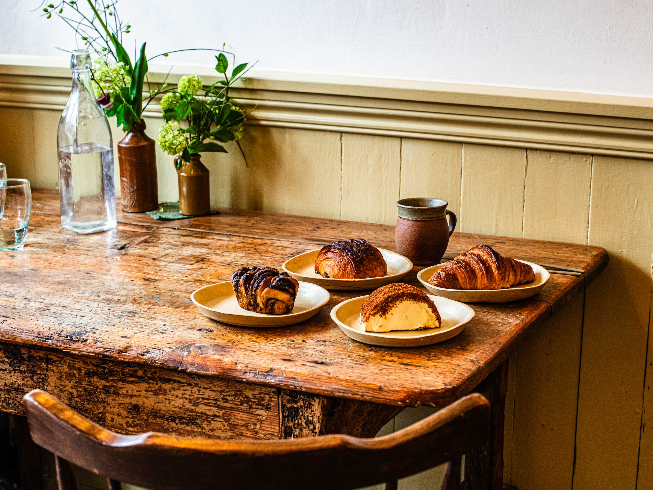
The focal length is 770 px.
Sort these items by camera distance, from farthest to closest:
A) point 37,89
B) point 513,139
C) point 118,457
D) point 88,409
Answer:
point 37,89 > point 513,139 > point 88,409 > point 118,457

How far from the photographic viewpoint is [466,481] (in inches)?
58.7

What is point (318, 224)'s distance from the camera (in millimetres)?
1601

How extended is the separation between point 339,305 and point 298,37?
2.58ft

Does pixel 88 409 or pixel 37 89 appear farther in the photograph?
pixel 37 89

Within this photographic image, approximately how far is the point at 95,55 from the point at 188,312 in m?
0.97

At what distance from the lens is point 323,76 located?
158 centimetres

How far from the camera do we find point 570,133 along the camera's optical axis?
4.61 ft

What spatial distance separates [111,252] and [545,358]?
87 centimetres

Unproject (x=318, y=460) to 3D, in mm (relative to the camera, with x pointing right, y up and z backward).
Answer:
(-6, -169, -596)

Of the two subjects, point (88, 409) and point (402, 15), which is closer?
point (88, 409)

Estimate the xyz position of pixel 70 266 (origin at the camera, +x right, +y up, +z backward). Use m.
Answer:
(-0.43, -0.04, -1.32)

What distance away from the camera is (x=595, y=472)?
59.9 inches

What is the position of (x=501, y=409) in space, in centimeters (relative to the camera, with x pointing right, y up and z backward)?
(33, -31, -145)

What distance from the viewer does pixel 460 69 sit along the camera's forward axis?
59.2 inches

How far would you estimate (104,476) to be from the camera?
24.6 inches

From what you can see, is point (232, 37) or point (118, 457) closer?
point (118, 457)

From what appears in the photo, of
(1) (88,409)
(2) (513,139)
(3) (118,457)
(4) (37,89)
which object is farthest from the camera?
(4) (37,89)

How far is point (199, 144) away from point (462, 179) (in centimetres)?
54

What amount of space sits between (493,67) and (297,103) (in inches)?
16.3

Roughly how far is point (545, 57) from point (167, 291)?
82cm

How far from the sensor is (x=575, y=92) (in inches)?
55.5

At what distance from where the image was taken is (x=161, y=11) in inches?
68.7
